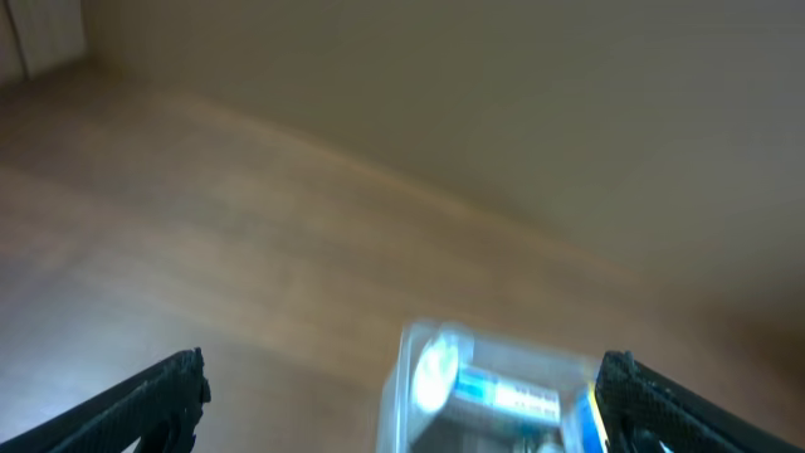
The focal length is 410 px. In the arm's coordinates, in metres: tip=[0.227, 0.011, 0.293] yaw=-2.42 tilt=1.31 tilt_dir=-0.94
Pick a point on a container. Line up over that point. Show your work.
Container: at (420, 428)
Where the gripper would land: below the image
Gap right in the image ≈ 0.104 m
Gap up in the image ≈ 0.095 m
Image right, in the arm's axes = (cos(yaw), sin(yaw)) = (cos(-2.42), sin(-2.42)) = (-0.751, -0.661)
Image up, in the arm's axes = (-sin(yaw), cos(yaw)) = (0.661, -0.751)
Move = gap right × image right + gap up × image up = 0.104 × (-0.751, -0.661) + 0.095 × (0.661, -0.751) = (-0.015, -0.140) m
Goal = tip + move = (0.227, 0.011) + (-0.015, -0.140) = (0.212, -0.129) m
Distance to move = √((-0.015)² + (-0.140)²) = 0.141 m
Lined up already (within 0.02 m)? 0.141 ≥ 0.02, so no
